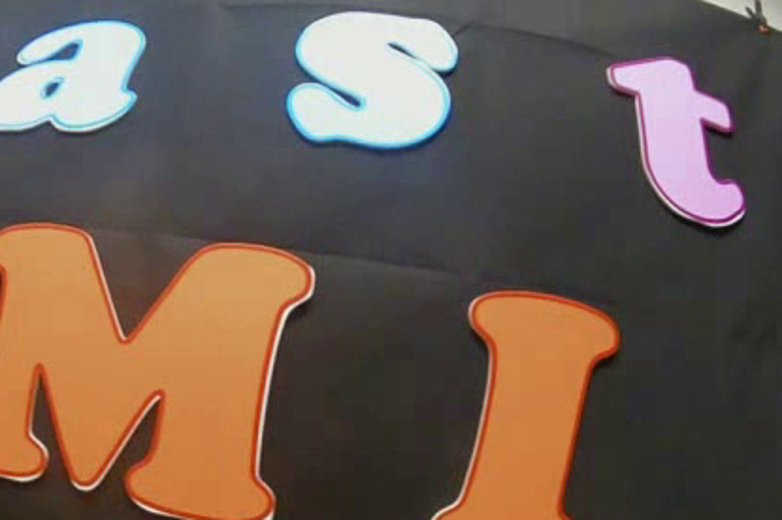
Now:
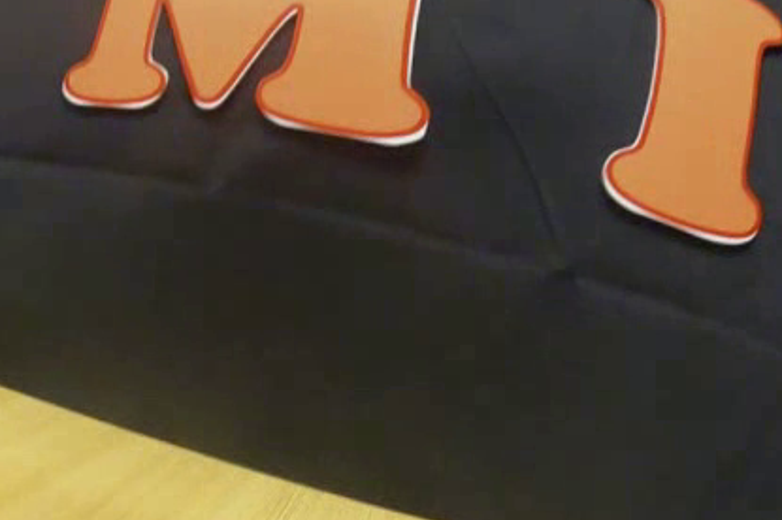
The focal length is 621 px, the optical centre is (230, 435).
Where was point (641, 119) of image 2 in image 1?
[465, 473]
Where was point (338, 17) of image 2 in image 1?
[195, 402]
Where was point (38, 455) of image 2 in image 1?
out of view
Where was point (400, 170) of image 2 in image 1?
out of view
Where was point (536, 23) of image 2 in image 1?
[386, 380]
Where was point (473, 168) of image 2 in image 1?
out of view
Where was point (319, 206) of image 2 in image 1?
out of view
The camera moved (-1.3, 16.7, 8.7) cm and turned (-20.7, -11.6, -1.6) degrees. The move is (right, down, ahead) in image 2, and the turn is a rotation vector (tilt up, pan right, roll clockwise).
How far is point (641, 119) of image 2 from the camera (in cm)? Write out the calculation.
Match in image 1: (465, 473)
Lens distortion: too large to triangulate
Depth ~ 38.4 cm
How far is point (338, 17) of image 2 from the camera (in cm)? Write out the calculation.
Match in image 1: (195, 402)
Lens distortion: too large to triangulate
Depth ~ 43.3 cm
